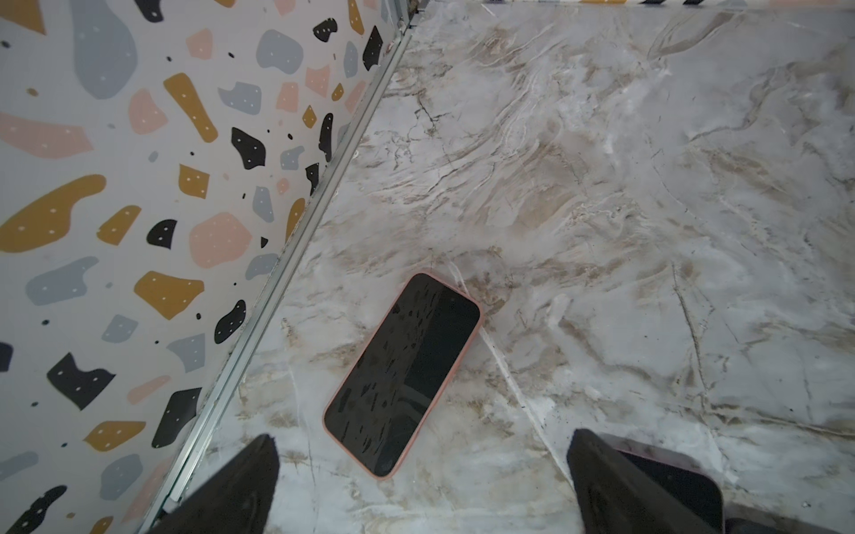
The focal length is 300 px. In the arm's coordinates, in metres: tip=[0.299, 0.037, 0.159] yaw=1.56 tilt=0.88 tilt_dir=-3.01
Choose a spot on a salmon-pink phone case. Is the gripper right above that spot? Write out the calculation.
Salmon-pink phone case: pixel (432, 275)
Spot straight below the gripper: (453, 434)
Error right in the image: about -0.012 m
Error up in the image: about 0.120 m
Image right, in the arm's axes = (cos(yaw), sin(yaw)) = (cos(1.56), sin(1.56)) = (0.011, 1.000)
Image up, in the arm's axes = (-sin(yaw), cos(yaw)) = (-1.000, 0.011)
Move = error right * image right + error up * image up = -0.012 * (0.011, 1.000) + 0.120 * (-1.000, 0.011) = (-0.120, -0.011) m
New position = tip + move = (0.299, 0.037) + (-0.120, -0.011) = (0.179, 0.026) m
Distance to move = sqrt((-0.120)^2 + (-0.011)^2) = 0.121 m
Lined up (within 0.02 m)? 0.121 >= 0.02, so no
